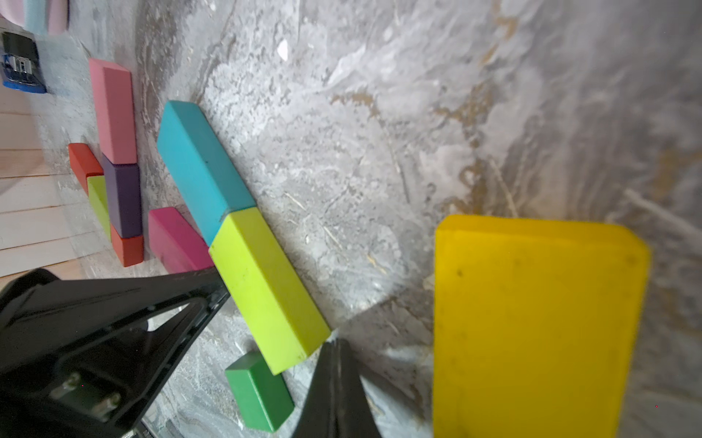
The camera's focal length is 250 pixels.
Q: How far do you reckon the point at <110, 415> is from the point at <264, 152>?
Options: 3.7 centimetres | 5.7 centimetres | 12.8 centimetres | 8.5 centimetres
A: 12.8 centimetres
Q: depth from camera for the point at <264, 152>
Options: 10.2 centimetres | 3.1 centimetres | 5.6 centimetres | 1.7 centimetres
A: 10.2 centimetres
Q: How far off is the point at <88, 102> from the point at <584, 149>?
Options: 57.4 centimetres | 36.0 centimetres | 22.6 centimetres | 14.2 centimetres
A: 36.0 centimetres
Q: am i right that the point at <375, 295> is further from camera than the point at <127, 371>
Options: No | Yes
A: No
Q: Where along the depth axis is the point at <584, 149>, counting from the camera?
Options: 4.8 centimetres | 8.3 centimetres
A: 4.8 centimetres
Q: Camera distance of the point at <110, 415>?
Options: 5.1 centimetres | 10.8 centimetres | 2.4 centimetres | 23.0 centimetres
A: 10.8 centimetres
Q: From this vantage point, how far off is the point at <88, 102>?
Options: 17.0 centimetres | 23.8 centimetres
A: 23.8 centimetres
